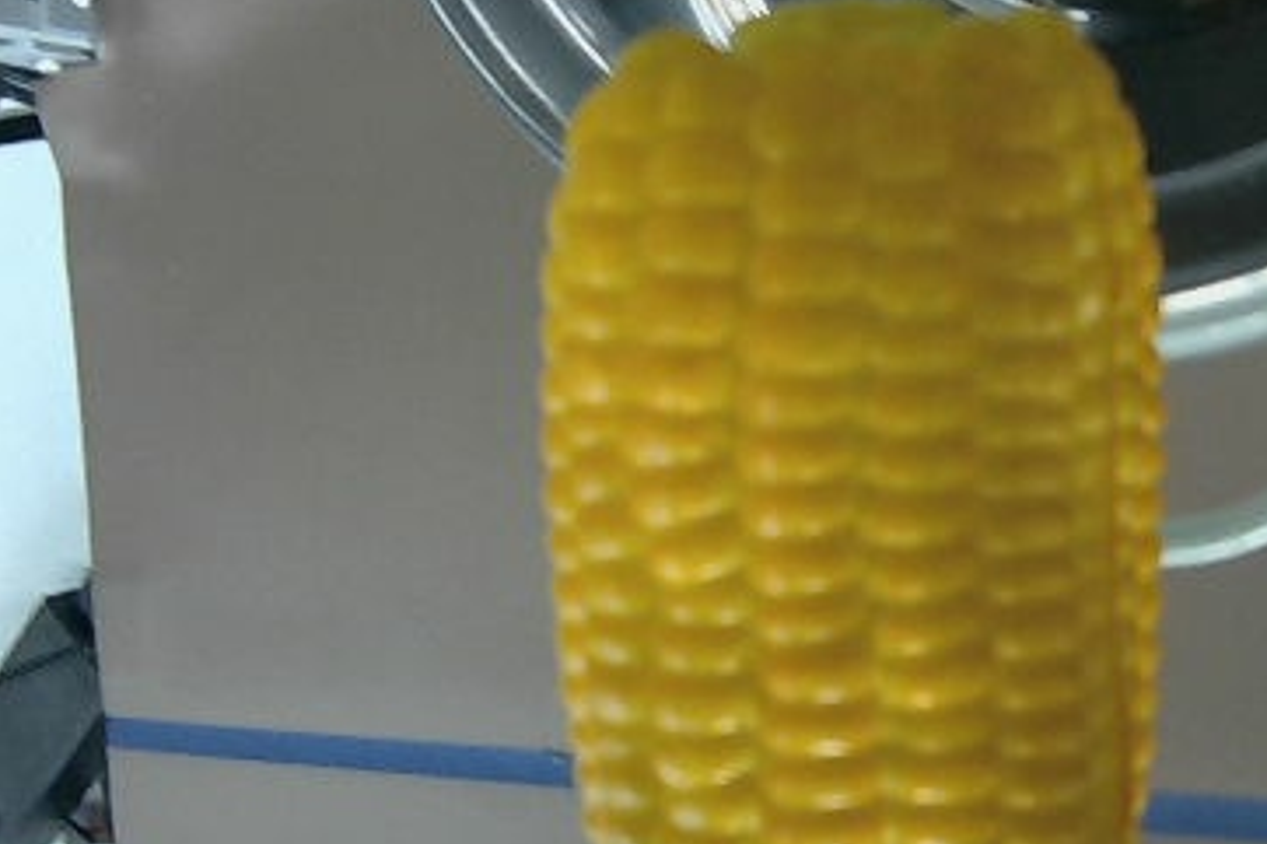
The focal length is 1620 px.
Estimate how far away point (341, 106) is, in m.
0.476
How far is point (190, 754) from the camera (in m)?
0.540
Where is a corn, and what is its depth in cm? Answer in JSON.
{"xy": [855, 414], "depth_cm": 12.1}
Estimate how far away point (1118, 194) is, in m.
0.128
